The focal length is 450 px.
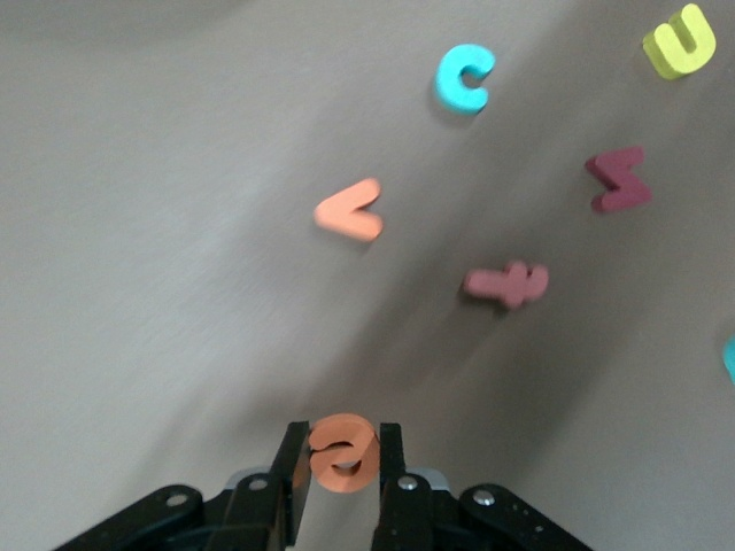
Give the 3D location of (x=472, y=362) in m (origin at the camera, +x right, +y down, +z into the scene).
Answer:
(0.043, 0.035, 0.189)

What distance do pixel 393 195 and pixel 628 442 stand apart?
154 millimetres

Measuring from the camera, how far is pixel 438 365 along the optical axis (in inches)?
7.40

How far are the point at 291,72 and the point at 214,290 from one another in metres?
0.09

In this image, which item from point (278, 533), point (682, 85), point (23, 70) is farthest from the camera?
point (682, 85)

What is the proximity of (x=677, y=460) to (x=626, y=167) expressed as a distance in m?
0.14

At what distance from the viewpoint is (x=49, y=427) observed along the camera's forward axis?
0.567ft

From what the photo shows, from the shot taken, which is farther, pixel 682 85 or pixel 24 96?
pixel 682 85

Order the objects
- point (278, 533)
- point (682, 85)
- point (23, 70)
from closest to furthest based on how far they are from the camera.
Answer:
point (278, 533) < point (23, 70) < point (682, 85)

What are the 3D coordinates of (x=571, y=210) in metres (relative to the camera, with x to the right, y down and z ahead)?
(0.086, -0.030, 0.190)

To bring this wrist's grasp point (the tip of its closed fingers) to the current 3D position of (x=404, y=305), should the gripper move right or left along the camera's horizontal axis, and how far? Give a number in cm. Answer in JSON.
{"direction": "right", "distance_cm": 2.4}

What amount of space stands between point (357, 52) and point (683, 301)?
0.585ft

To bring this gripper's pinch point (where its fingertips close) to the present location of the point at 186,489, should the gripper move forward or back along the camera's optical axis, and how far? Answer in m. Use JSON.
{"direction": "back", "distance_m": 0.052}

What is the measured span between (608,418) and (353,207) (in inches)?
5.79

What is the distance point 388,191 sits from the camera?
18.1 cm

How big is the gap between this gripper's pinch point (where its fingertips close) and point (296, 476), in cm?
3.4

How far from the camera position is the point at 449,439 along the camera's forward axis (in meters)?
0.19

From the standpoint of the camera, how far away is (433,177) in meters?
0.18

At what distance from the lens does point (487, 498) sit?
10.7 centimetres

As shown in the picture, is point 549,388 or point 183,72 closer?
point 183,72

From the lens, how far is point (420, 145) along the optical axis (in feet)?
0.59

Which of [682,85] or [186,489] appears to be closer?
[186,489]

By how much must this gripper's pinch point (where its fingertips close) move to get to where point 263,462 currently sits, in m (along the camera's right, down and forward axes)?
(-0.034, 0.013, 0.018)

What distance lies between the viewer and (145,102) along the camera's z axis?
0.553 ft

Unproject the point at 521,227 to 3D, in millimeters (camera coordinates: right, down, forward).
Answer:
(64, -22, 188)

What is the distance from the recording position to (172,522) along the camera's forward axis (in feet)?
0.33
